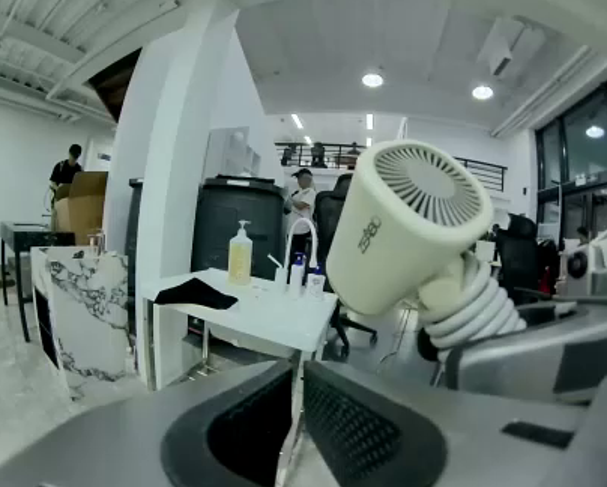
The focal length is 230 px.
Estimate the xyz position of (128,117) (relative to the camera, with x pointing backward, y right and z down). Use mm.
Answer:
(-1516, -1496, -1096)

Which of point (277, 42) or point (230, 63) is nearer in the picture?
point (230, 63)

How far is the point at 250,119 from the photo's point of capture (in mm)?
3254

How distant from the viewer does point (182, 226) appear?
3.941 feet

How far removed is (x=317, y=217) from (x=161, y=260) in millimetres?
973

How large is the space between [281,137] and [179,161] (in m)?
6.537

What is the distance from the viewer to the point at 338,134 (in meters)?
6.624

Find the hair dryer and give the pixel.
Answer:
[418,226]

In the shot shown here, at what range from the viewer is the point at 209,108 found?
4.040 ft

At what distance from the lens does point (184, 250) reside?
1.242 m

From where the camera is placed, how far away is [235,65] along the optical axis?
8.673ft

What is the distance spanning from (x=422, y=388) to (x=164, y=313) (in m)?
1.414

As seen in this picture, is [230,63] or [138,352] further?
[230,63]

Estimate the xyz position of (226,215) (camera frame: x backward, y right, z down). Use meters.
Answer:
(-1.335, -0.471, -0.171)

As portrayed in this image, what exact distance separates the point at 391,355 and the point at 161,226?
197.3 cm

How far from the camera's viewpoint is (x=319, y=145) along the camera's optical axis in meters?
6.678

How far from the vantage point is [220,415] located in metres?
0.058
